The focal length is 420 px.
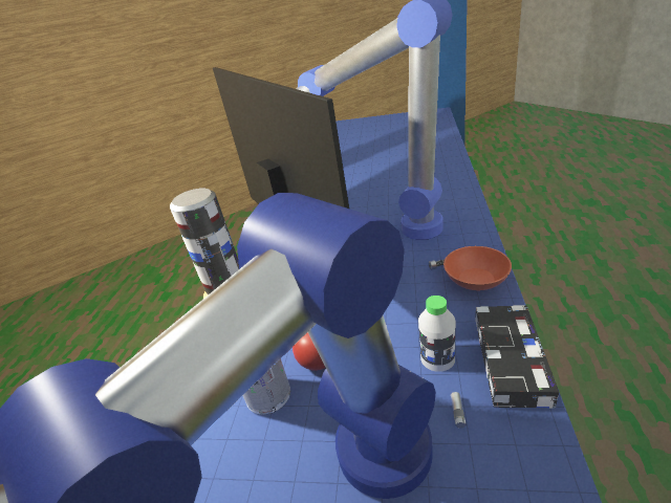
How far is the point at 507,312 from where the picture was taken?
0.70 m

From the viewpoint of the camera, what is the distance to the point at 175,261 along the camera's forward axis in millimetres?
2778

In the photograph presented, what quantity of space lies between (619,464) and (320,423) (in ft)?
4.01

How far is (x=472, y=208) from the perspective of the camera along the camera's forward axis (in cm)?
107.6

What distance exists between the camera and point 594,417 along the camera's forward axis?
4.776 feet

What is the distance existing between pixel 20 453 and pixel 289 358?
51.4 cm

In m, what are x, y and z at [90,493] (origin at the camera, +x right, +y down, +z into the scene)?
(-0.132, 0.131, 0.226)

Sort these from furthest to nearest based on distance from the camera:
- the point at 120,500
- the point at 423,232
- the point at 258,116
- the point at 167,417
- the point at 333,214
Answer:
1. the point at 423,232
2. the point at 258,116
3. the point at 333,214
4. the point at 167,417
5. the point at 120,500

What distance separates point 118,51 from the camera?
8.026 ft

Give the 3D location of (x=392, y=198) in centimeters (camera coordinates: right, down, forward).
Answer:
(16.2, -15.0, 118.7)

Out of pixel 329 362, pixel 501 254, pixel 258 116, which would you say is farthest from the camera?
pixel 501 254

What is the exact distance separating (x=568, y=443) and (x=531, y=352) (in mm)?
130

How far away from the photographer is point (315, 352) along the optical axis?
671 millimetres

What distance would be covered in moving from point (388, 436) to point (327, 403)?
9.0cm

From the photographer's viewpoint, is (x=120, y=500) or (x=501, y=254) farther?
(x=501, y=254)

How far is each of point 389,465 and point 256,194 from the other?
675 mm

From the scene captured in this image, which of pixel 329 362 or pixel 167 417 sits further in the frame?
pixel 329 362

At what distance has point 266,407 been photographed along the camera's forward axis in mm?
641

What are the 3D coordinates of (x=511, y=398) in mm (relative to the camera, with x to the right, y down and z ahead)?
(248, 208, 589)

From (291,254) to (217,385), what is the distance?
106 mm

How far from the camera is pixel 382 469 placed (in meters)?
0.52

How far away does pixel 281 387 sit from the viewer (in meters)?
0.64
